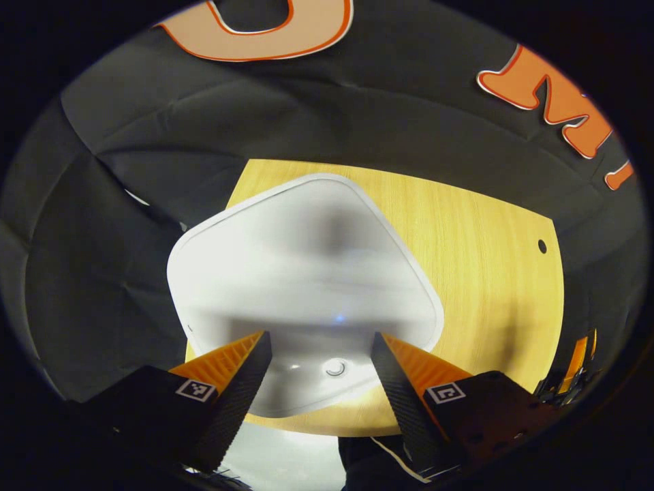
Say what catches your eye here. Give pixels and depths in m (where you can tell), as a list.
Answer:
- table (484, 273): 0.465 m
- small round button (335, 368)
- white desktop bin (306, 259)

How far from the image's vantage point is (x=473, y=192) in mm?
521

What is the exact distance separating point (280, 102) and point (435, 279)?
0.53 meters

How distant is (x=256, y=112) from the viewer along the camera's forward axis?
0.33m

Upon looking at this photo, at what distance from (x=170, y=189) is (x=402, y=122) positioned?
0.62 meters

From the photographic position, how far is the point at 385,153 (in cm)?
44.4

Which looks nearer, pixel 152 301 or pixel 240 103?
pixel 240 103

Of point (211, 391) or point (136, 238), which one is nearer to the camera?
point (211, 391)

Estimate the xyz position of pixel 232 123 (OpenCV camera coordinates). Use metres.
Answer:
(-0.192, -0.287, 0.355)

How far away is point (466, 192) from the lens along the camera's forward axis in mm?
522

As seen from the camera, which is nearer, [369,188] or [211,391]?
[211,391]

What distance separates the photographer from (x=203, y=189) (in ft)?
1.86

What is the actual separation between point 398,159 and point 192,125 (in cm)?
46.6

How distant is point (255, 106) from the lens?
30.9 cm

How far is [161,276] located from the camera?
581 millimetres

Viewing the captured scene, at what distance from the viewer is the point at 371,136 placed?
0.38 metres

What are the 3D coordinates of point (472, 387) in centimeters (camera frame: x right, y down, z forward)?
(6.6, 7.1, 6.1)

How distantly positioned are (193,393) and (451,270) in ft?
1.80
